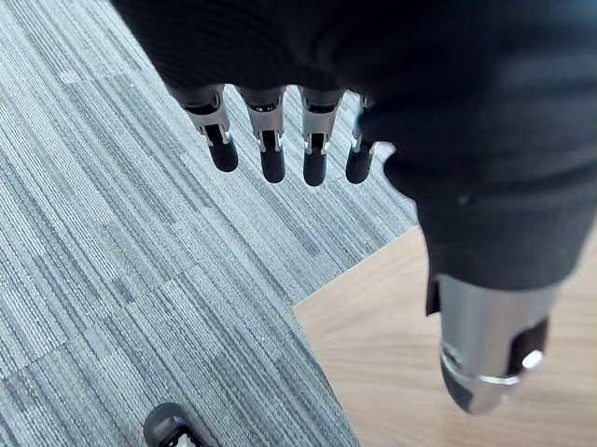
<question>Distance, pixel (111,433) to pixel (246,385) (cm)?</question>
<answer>18.8 centimeters</answer>
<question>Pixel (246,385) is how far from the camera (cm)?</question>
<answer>46.9 centimeters</answer>
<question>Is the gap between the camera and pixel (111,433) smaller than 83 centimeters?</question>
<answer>yes</answer>
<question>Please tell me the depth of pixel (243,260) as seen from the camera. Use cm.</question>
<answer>56.5 centimeters</answer>
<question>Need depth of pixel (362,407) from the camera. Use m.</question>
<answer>0.394 meters</answer>
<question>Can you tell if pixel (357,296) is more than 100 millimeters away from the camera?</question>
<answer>yes</answer>
